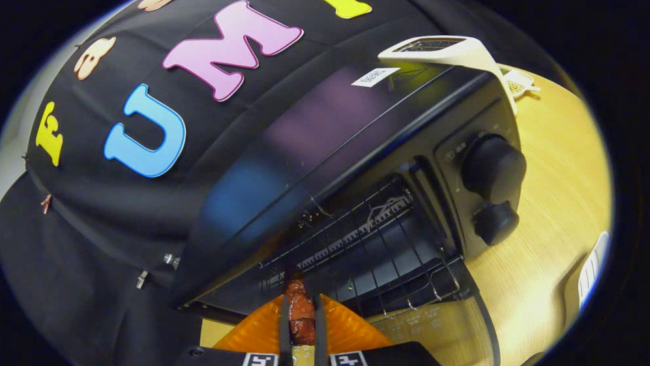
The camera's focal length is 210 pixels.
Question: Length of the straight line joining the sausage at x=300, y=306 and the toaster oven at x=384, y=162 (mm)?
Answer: It comes to 102 mm.

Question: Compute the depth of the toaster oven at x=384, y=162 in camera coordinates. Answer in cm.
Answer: Depth: 7.9 cm.

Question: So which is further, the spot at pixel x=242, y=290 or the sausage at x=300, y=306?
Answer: I'd go with the spot at pixel x=242, y=290.

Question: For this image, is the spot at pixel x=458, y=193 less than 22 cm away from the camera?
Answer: Yes

